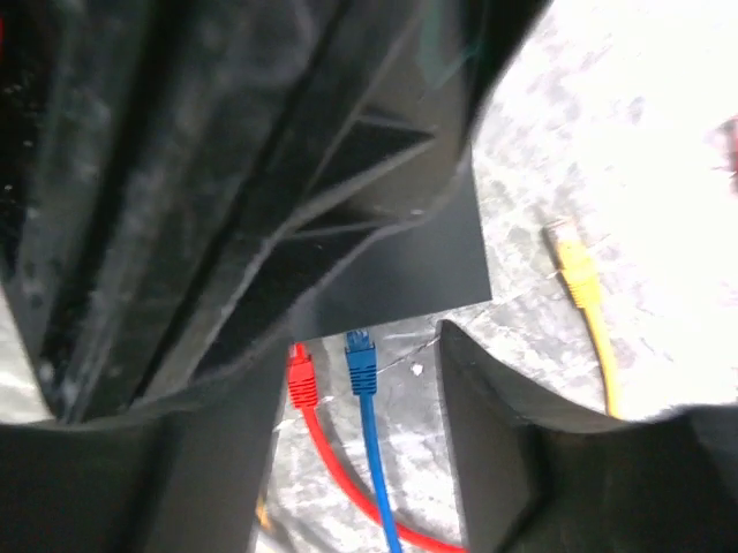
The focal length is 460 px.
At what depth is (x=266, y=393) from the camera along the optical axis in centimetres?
12.1

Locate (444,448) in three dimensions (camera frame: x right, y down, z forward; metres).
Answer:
(0.034, 0.088, 0.227)

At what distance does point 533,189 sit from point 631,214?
0.166 ft

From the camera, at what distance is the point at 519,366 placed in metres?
0.223

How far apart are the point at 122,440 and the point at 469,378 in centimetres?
6.7

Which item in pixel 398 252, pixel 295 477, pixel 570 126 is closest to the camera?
pixel 398 252

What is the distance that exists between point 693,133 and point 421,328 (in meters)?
0.155

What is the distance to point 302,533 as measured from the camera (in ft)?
0.752

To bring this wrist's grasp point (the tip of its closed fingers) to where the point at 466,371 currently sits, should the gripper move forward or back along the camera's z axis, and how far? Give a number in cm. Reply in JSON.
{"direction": "back", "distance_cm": 4.8}

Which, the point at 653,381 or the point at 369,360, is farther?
the point at 653,381

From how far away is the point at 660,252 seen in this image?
8.58 inches

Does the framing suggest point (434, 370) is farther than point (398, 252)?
Yes

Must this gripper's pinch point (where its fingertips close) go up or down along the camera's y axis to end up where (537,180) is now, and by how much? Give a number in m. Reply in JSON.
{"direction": "up", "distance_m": 0.061}

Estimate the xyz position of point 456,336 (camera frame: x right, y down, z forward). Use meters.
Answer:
(0.022, 0.018, 0.127)

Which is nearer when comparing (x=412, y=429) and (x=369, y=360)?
(x=369, y=360)

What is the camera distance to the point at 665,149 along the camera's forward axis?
20.8 centimetres

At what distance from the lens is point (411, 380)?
21.8 cm

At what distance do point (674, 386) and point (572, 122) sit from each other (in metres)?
0.147

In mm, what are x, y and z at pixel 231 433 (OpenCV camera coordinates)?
(-30, 33, 94)

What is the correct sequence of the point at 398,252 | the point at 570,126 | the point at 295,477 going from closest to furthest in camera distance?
the point at 398,252 → the point at 570,126 → the point at 295,477

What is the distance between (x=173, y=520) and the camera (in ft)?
0.233

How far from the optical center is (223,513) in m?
0.090

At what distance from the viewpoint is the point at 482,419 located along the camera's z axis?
0.284 feet

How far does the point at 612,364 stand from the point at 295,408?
0.156 metres

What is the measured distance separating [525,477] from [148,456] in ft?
0.169

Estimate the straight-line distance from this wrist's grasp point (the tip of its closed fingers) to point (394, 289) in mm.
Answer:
38

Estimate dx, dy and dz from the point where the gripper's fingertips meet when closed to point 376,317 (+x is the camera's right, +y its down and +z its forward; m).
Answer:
(0.005, -0.001, 0.035)
